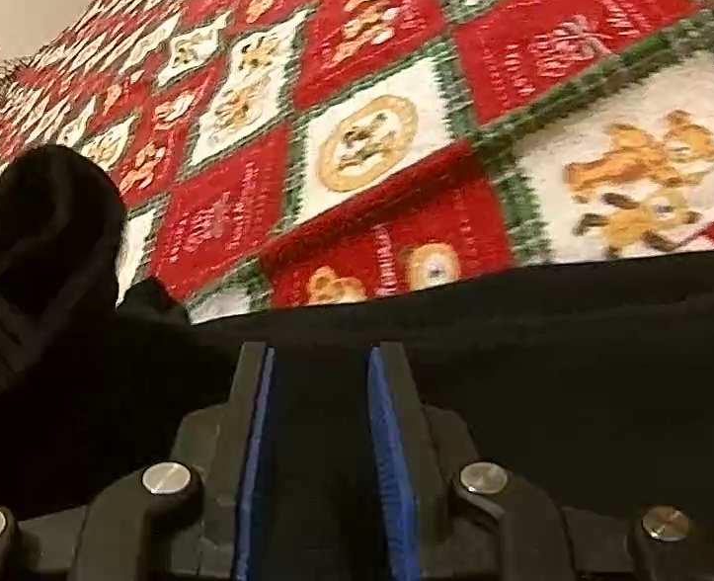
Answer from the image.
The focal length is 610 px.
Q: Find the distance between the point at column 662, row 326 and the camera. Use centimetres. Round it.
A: Around 12 centimeters.
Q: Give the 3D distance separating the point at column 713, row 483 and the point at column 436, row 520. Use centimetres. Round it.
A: Roughly 7 centimeters.
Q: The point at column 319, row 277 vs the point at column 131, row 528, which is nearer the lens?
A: The point at column 131, row 528, it seems.
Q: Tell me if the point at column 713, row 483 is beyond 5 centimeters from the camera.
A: Yes.
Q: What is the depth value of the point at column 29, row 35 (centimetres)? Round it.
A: 203 centimeters or so.
